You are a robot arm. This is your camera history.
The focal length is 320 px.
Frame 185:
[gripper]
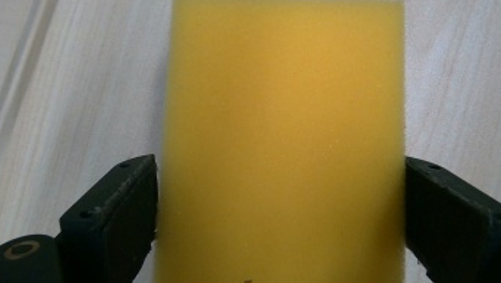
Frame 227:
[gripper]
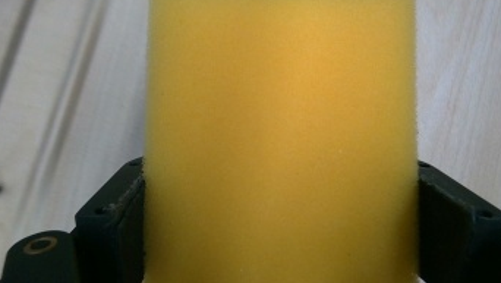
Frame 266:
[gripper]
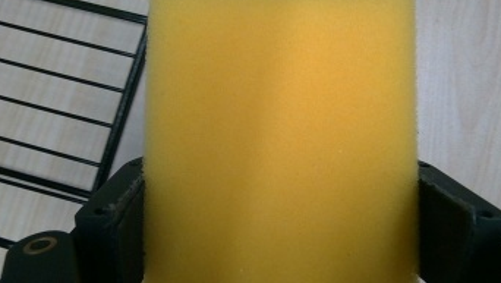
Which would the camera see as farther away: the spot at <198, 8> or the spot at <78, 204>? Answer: spot at <78, 204>
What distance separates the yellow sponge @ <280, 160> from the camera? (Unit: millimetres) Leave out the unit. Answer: 78
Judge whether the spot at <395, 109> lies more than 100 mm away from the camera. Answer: no
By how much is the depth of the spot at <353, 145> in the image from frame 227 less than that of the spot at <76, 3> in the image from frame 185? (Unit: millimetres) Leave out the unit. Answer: 56
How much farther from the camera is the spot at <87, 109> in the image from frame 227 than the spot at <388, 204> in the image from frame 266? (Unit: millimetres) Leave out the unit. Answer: 64
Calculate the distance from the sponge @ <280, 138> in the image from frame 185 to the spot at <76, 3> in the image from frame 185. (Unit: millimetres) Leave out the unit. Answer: 113
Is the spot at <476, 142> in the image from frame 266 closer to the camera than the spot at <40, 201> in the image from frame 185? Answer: no
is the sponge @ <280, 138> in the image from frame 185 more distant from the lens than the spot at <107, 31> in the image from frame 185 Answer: no
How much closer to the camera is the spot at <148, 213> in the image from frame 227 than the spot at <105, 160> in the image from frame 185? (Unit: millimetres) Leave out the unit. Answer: 45
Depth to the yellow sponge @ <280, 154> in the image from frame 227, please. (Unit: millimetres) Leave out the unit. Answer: 78
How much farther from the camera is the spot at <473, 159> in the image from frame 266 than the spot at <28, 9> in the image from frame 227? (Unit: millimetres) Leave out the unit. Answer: 24
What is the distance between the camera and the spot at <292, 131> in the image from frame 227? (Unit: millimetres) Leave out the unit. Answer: 78
